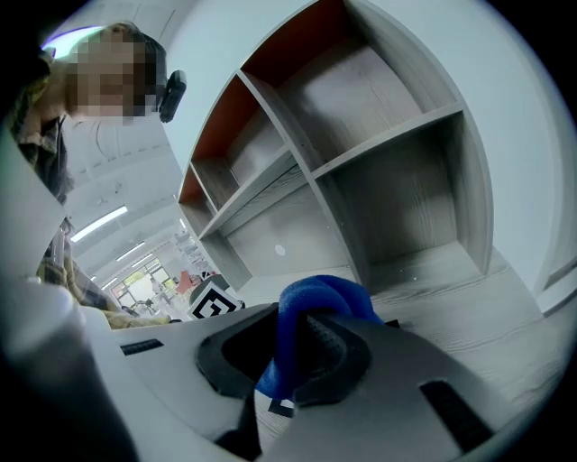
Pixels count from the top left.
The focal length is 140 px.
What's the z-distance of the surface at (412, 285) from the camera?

0.209 m

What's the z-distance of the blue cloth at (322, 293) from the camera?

0.088 m

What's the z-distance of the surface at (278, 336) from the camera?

0.083 m

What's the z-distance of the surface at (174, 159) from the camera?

1.837 m

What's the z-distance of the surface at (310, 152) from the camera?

0.237 m

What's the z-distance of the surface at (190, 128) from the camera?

0.466 m

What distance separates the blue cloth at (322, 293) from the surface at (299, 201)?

0.324 m

